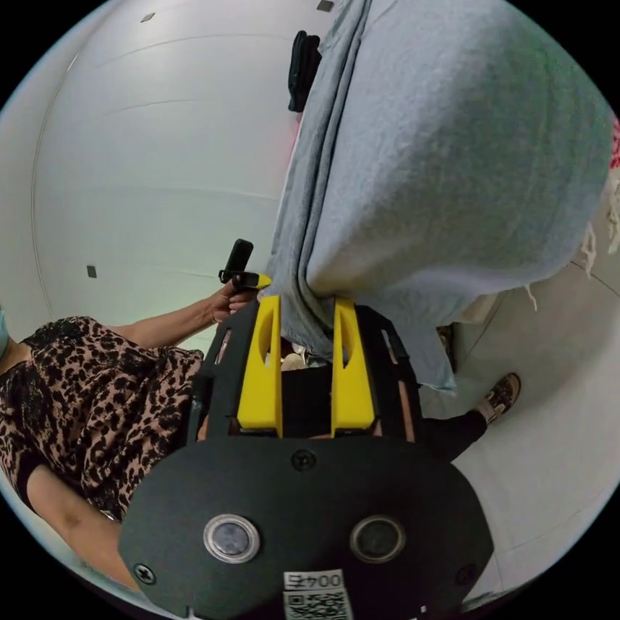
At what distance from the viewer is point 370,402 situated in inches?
2.61

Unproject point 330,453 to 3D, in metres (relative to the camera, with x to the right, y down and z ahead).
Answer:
(0.006, 0.039, 0.047)

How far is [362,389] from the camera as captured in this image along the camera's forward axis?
0.231 ft

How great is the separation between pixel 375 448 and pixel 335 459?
0.46 inches

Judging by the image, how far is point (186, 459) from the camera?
4.2cm

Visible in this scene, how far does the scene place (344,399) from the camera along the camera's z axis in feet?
0.221

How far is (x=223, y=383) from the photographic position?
7.0cm

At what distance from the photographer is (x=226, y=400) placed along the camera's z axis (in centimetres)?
6.5

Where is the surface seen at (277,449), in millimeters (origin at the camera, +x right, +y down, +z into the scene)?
(-9, 39, 47)

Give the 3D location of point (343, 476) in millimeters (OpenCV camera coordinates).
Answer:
(9, 44, 42)

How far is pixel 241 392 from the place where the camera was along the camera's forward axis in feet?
0.225

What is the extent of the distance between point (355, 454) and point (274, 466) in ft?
0.073

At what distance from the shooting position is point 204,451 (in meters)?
0.045

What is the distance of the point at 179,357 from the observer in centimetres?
36.7
